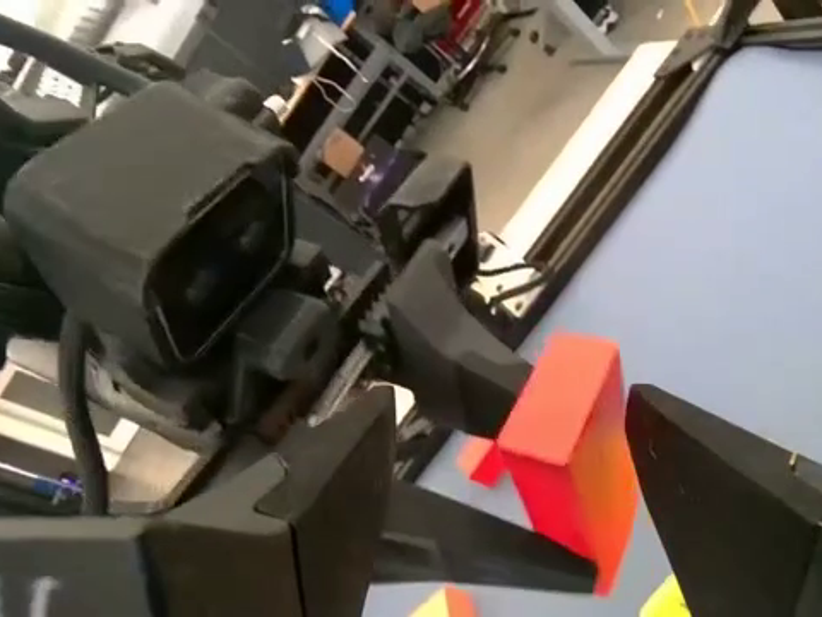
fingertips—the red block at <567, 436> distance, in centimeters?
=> It measures 1.3 cm.
